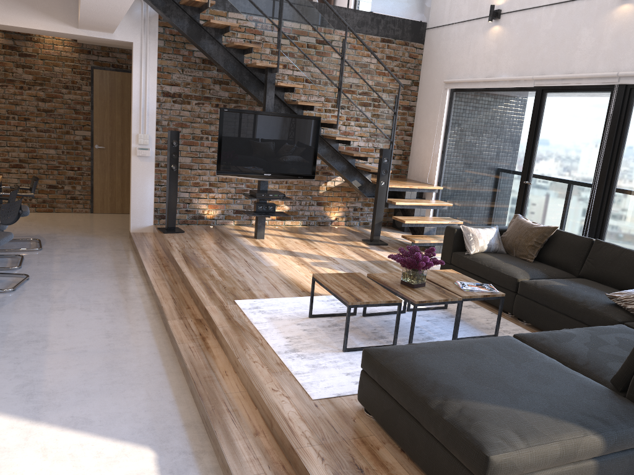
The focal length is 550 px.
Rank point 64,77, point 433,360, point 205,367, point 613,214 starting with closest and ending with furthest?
point 433,360, point 205,367, point 613,214, point 64,77

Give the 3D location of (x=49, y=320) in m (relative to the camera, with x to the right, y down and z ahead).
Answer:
(-2.06, 0.57, 4.23)

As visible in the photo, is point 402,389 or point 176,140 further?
point 176,140

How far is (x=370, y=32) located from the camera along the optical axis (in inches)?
294

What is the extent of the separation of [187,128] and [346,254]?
8.34ft

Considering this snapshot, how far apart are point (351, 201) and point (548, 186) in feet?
9.45

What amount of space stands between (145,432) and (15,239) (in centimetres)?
441

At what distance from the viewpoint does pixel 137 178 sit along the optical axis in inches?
265

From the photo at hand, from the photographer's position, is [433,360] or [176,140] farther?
[176,140]

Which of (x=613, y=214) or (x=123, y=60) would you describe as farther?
(x=123, y=60)

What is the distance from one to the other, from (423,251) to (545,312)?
2.65 m

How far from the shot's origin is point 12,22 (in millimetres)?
5848

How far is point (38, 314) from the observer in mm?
4312

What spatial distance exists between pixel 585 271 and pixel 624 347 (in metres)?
1.74

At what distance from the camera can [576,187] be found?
5.58 metres

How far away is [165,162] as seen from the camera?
681cm

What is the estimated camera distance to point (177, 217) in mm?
7040

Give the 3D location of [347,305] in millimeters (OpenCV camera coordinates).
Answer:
(196, 391, 3577)

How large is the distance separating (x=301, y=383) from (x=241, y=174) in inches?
142

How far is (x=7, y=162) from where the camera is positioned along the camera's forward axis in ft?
25.2

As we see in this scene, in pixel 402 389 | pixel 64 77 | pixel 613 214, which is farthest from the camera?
pixel 64 77

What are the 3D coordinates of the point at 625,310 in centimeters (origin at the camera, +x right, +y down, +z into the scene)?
(218, 45, 388)

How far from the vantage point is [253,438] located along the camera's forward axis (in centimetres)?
276
